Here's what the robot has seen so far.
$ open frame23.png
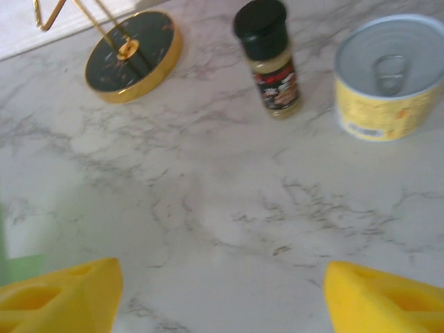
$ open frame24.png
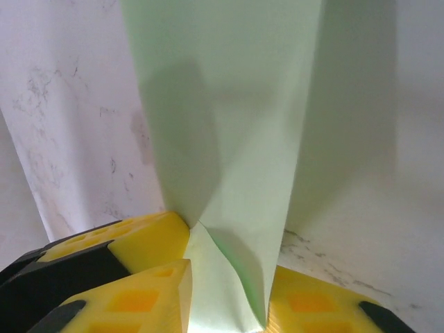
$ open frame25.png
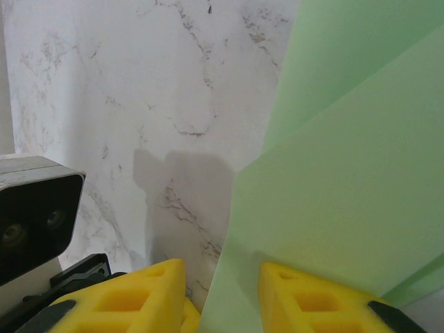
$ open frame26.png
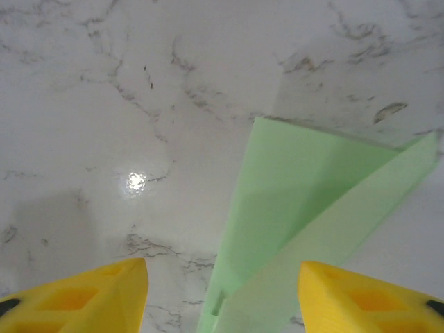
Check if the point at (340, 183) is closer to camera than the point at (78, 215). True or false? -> True
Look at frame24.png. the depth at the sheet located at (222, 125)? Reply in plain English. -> Estimated at 10.1 cm.
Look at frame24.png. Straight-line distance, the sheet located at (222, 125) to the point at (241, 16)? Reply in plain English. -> About 3.6 cm apart.
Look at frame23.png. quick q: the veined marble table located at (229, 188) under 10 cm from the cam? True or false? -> False
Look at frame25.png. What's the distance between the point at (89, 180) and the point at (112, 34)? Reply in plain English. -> I'd say 11.8 cm.
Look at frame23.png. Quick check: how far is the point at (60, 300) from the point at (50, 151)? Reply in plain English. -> They're about 39.3 cm apart.
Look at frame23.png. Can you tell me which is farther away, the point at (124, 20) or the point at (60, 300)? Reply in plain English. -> Farther: the point at (124, 20)
